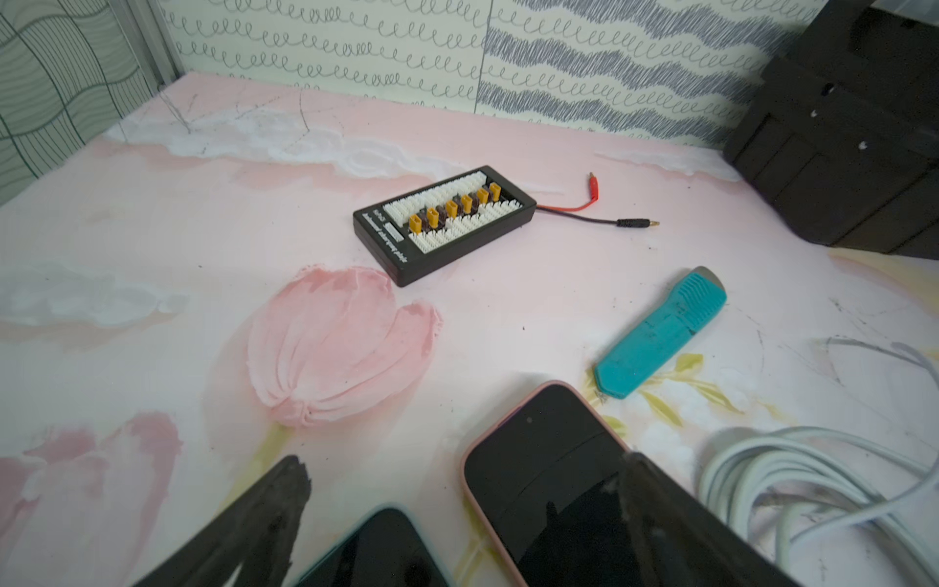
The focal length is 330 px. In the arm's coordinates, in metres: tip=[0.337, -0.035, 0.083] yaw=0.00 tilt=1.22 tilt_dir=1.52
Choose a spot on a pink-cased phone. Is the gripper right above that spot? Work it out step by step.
Pink-cased phone: at (543, 458)
Going straight down, the gripper lands at: (441, 524)
Error right in the picture ≈ 0.047 m
Error up in the picture ≈ 0.024 m
Picture right, in the arm's axes = (cos(yaw), sin(yaw)) = (cos(0.00), sin(0.00)) = (1.000, 0.000)
Picture up, in the arm's axes = (-sin(yaw), cos(yaw)) = (0.000, 1.000)
Move = error right * picture right + error up * picture up = 0.047 * (1.000, 0.000) + 0.024 * (0.000, 1.000) = (0.047, 0.024) m
New position = tip + move = (0.337, -0.035) + (0.047, 0.024) = (0.384, -0.011) m
Length of the move = sqrt(0.047^2 + 0.024^2) = 0.053 m
Lined up (within 0.02 m)? 0.053 >= 0.02, so no
